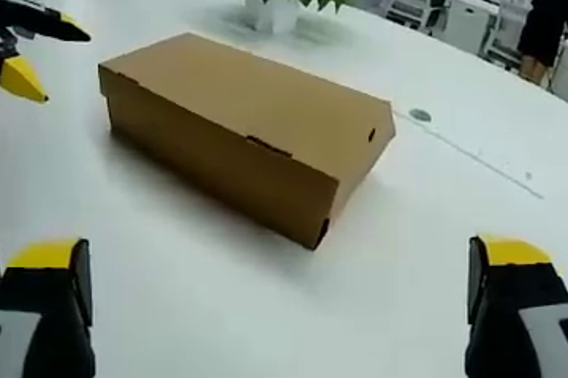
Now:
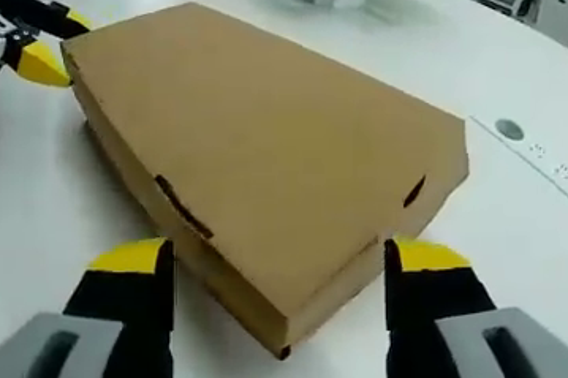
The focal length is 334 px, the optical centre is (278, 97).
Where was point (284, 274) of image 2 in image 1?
[333, 162]
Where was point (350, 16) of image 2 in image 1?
[287, 39]
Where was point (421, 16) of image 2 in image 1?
[345, 37]
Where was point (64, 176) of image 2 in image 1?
[116, 168]
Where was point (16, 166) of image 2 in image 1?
[64, 168]
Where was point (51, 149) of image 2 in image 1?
[92, 151]
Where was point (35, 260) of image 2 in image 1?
[121, 229]
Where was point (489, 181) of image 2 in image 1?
[410, 145]
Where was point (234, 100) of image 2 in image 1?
[268, 96]
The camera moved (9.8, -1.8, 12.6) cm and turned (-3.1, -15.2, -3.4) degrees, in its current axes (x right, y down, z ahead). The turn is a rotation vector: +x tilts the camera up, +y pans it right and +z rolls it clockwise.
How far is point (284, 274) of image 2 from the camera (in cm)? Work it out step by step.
In image 1: (333, 162)
Lens distortion: too large to triangulate
Estimated depth ≈ 9.7 cm
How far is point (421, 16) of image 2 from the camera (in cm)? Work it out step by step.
In image 1: (345, 37)
Lens distortion: too large to triangulate
Estimated depth ≈ 66.7 cm
